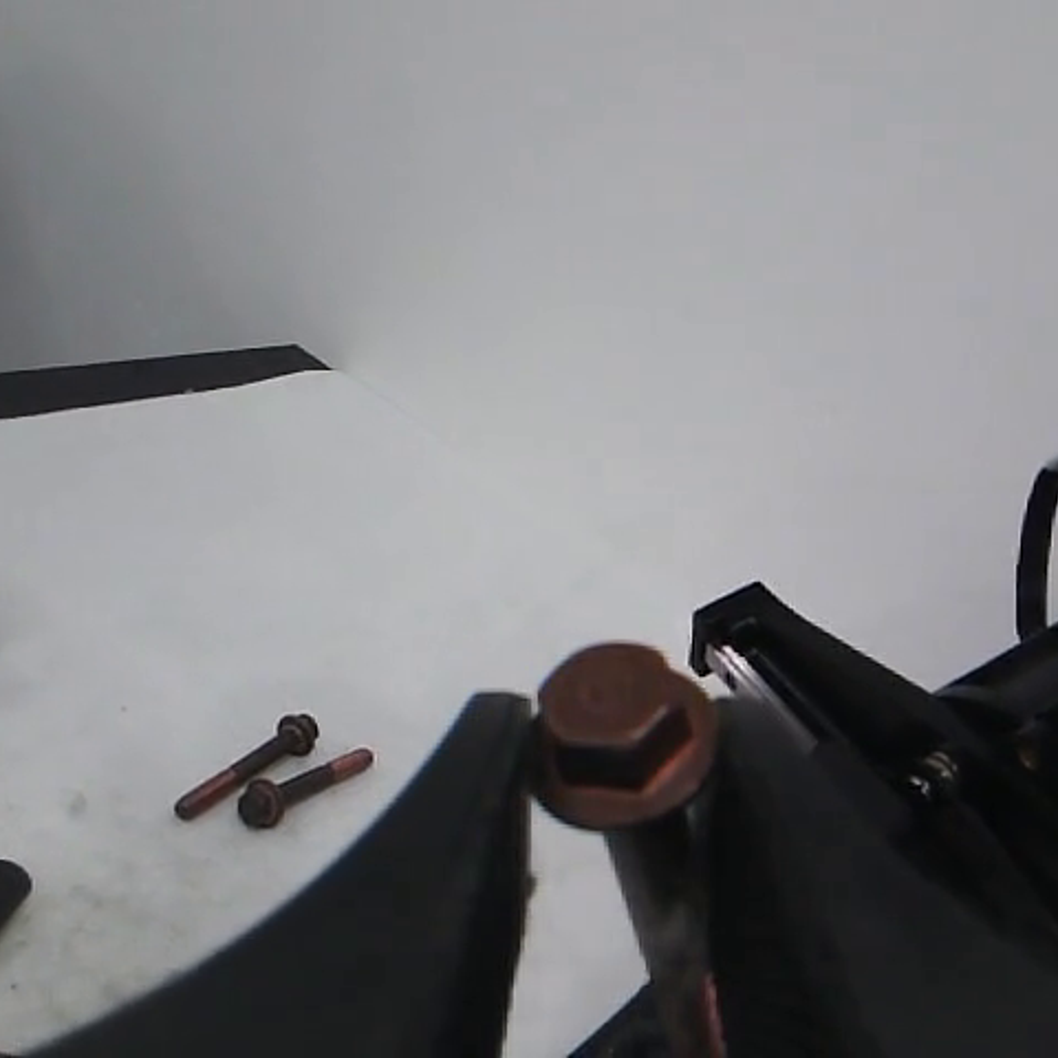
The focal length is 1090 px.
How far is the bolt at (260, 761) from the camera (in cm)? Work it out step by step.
Physical size ≈ 7.1 cm
Edge pixels: (185, 821), (313, 720)
Size in pixels = √((313 − 185)² + (821 − 720)²) = 163 px
Distance = focal length × physical size ÷ size in pixels = 1090 × 7.1 ÷ 163 = 47.5 cm
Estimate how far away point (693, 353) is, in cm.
74.0
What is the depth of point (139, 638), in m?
0.520
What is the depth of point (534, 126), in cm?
76.3
